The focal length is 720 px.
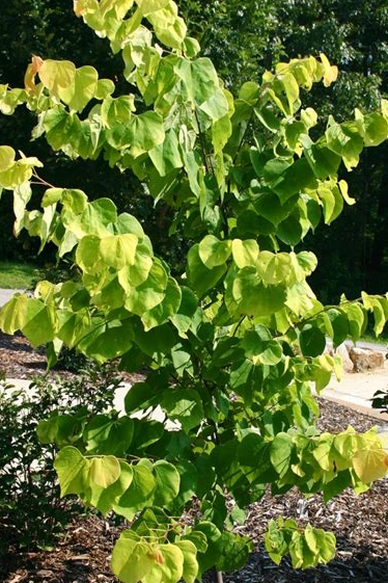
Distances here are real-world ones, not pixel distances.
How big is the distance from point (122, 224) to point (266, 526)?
2.80 m

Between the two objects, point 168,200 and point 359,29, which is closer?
point 168,200

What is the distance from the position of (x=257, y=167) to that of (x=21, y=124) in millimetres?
7563

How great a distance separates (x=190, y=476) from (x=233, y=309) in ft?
1.64

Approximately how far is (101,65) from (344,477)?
7615mm

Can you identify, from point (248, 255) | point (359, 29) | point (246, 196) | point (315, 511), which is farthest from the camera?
point (359, 29)

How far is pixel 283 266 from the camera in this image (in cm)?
173

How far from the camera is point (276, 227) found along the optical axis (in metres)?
2.17

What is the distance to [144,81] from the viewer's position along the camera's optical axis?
205 cm

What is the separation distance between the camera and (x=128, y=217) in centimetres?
185

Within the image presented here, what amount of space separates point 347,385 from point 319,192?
7.16 meters

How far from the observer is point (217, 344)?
92.7 inches

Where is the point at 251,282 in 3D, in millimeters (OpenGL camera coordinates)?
(150, 24, -1861)

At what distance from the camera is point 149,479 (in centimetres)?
176

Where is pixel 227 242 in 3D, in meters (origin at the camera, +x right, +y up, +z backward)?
(0.09, 0.13, -1.90)

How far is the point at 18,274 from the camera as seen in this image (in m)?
18.0

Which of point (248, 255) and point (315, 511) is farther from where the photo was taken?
point (315, 511)

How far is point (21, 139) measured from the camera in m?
9.50

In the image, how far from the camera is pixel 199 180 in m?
2.19

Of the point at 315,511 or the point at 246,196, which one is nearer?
the point at 246,196

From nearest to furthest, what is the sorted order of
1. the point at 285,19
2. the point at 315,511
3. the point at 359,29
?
the point at 315,511 < the point at 285,19 < the point at 359,29

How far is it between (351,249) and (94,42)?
52.4 feet

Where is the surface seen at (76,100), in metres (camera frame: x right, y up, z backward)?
(-0.29, 0.47, -1.75)
